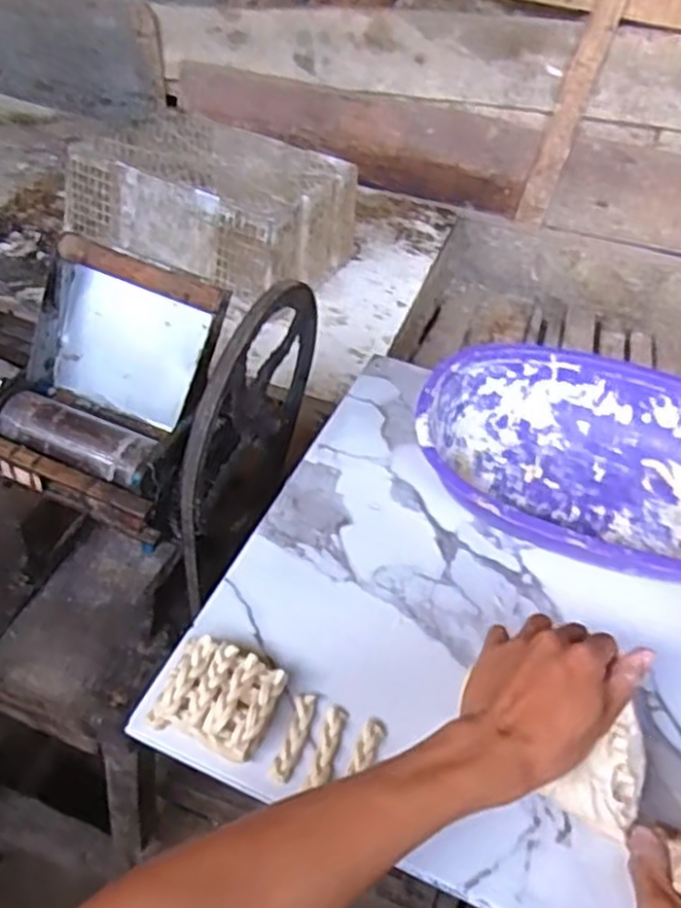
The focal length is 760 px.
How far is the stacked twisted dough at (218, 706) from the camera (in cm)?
48.4
